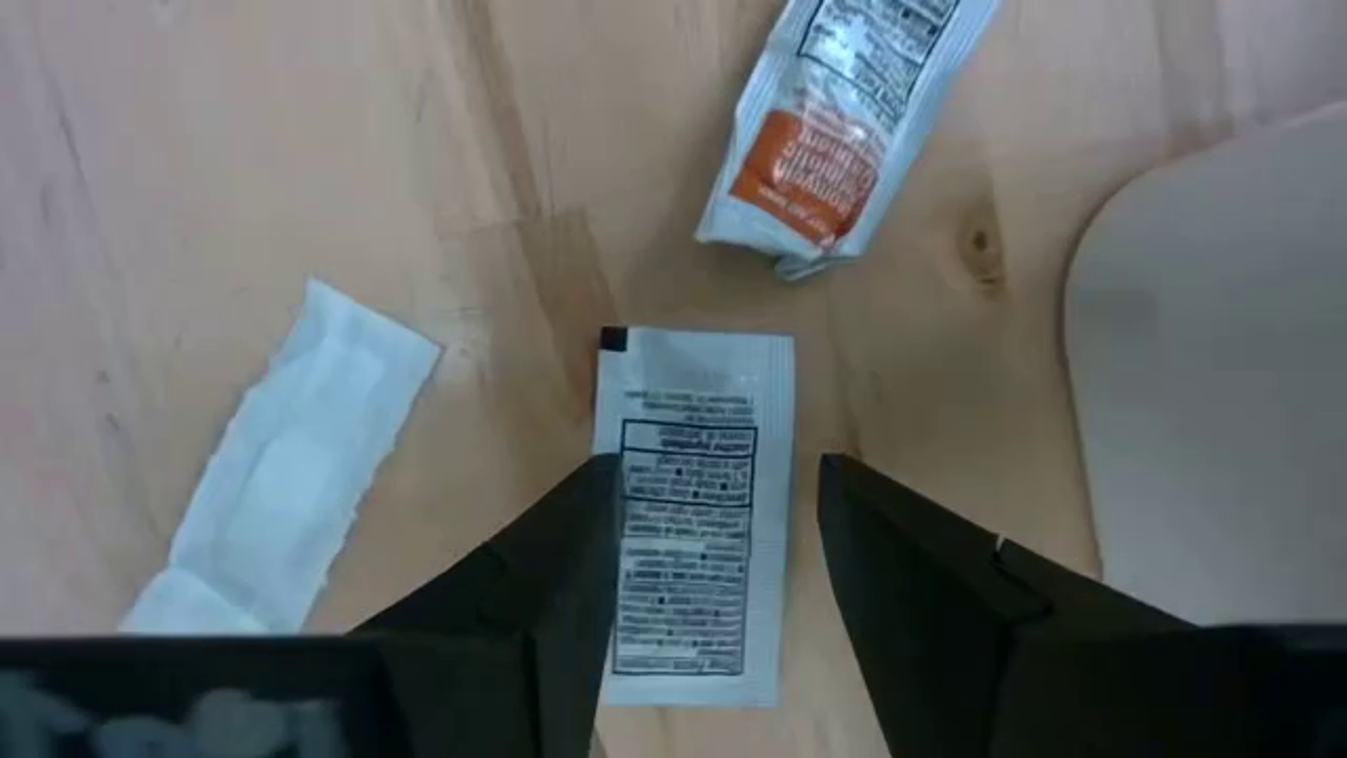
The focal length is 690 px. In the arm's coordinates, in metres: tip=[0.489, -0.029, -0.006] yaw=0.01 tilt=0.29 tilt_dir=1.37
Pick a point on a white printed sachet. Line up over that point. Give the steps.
White printed sachet: at (695, 495)
Where the gripper would land: (736, 492)
Offset right in the picture: about -0.006 m
Offset up in the picture: about 0.000 m
Picture right, in the arm's axes = (cos(yaw), sin(yaw)) = (cos(0.01), sin(0.01)) = (1.000, 0.010)
Picture up, in the arm's axes = (-sin(yaw), cos(yaw)) = (-0.010, 1.000)
Move = offset right * picture right + offset up * picture up = -0.006 * (1.000, 0.010) + 0.000 * (-0.010, 1.000) = (-0.006, 0.000) m
Target = tip + move = (0.489, -0.029) + (-0.006, 0.000) = (0.483, -0.029) m
Length of the move = sqrt((-0.006)^2 + 0.000^2) = 0.006 m
Already lined up (within 0.02 m)? 0.006 < 0.02, so yes
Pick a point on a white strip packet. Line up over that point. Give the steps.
White strip packet: at (285, 453)
Where the gripper would land: (736, 492)
Offset right in the picture: about -0.068 m
Offset up in the picture: about 0.008 m
Picture right, in the arm's axes = (cos(yaw), sin(yaw)) = (cos(0.01), sin(0.01)) = (1.000, 0.010)
Picture up, in the arm's axes = (-sin(yaw), cos(yaw)) = (-0.010, 1.000)
Move = offset right * picture right + offset up * picture up = -0.068 * (1.000, 0.010) + 0.008 * (-0.010, 1.000) = (-0.068, 0.007) m
Target = tip + move = (0.489, -0.029) + (-0.068, 0.007) = (0.421, -0.022) m
Length of the move = sqrt((-0.068)^2 + 0.007^2) = 0.068 m
Already lined up (within 0.02 m)? 0.068 >= 0.02, so no
